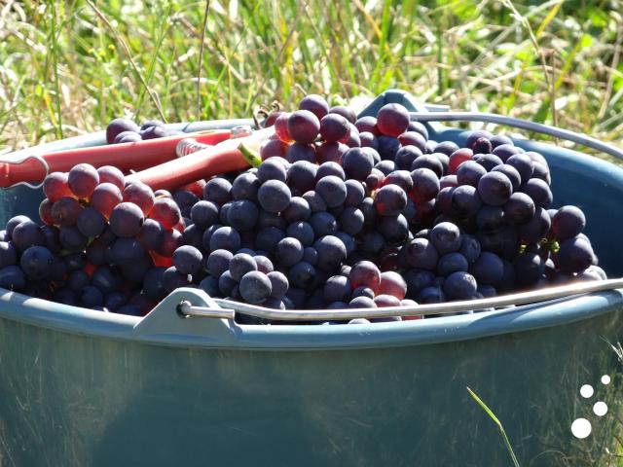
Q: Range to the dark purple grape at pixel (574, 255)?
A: The camera is 69.1 centimetres from the dark purple grape at pixel (574, 255).
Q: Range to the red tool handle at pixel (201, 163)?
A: The camera is 71.0 centimetres from the red tool handle at pixel (201, 163).
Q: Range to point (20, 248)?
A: The camera is 66.1 centimetres from point (20, 248).
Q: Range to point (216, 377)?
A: The camera is 59.8 centimetres from point (216, 377).
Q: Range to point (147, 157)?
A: The camera is 74.8 centimetres from point (147, 157).
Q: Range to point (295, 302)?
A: The camera is 64.6 centimetres from point (295, 302).
